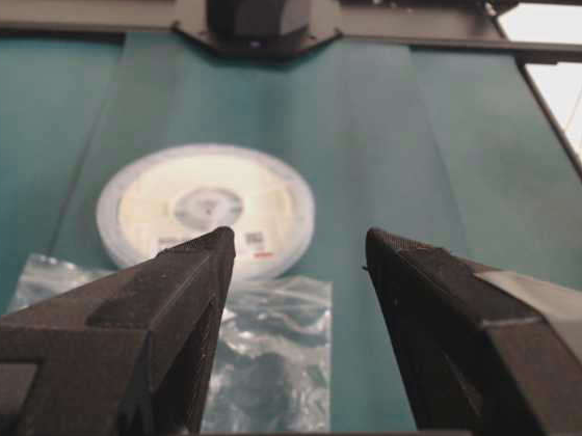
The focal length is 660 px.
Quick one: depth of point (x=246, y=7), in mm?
673mm
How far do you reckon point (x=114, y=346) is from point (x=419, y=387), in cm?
7.3cm
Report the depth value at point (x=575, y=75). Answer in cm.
69.9cm
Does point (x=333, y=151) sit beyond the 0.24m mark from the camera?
yep
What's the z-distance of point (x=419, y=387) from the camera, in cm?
13.3cm
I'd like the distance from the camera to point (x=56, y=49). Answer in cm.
68.0cm
